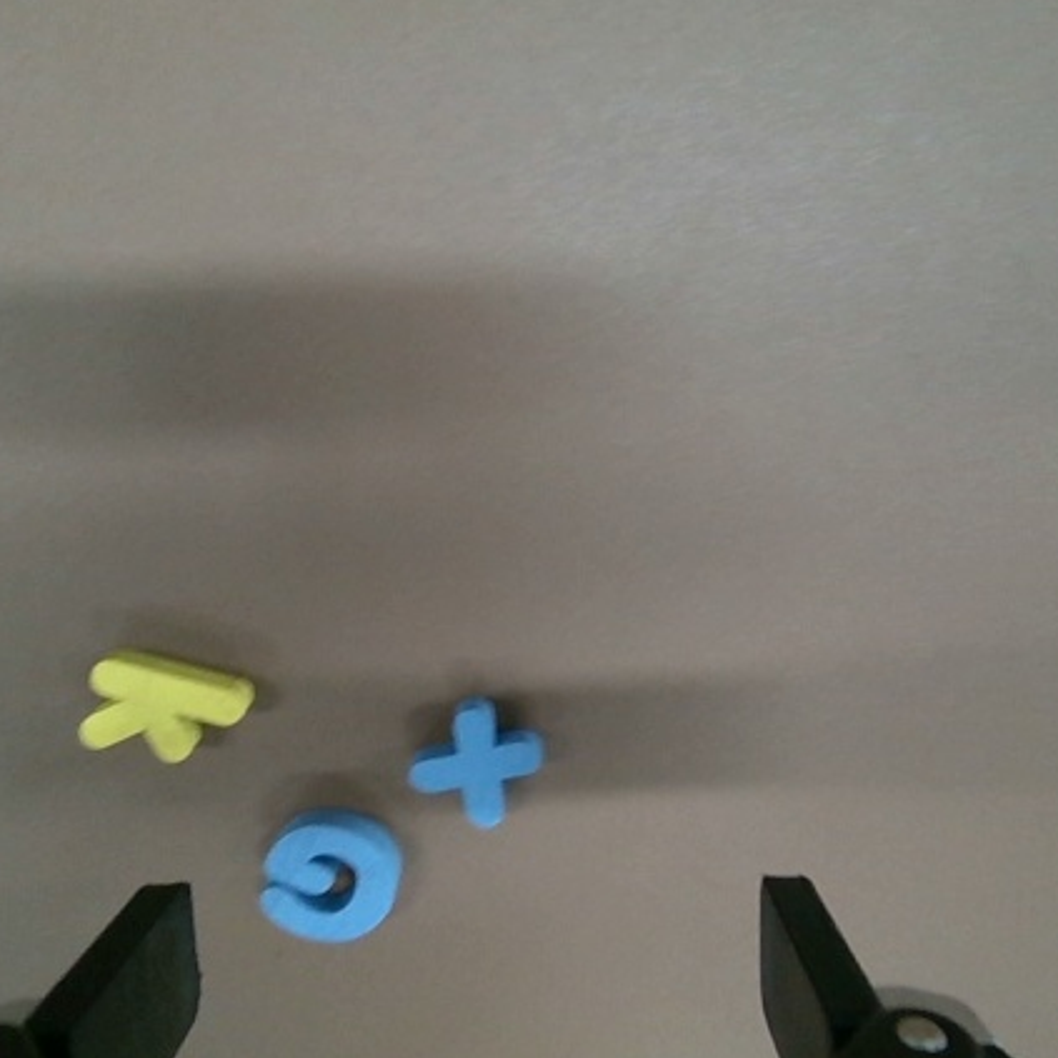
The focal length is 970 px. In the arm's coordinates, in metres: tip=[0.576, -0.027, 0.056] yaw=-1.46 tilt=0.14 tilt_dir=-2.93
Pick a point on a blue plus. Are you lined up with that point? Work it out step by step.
Blue plus: at (476, 766)
Spot straight below the gripper: (486, 749)
Offset right in the image ≈ -0.002 m
Offset up in the image ≈ -0.004 m
Image right, in the arm's axes = (cos(yaw), sin(yaw)) = (cos(-1.46), sin(-1.46)) = (0.111, -0.994)
Image up, in the arm's axes = (-sin(yaw), cos(yaw)) = (0.994, 0.111)
Move = offset right * image right + offset up * image up = -0.002 * (0.111, -0.994) + (-0.004) * (0.994, 0.111) = (-0.004, 0.002) m
New position = tip + move = (0.576, -0.027) + (-0.004, 0.002) = (0.572, -0.025) m
Length of the move = sqrt((-0.004)^2 + 0.002^2) = 0.004 m
Lined up (within 0.02 m)? 0.004 < 0.02, so yes
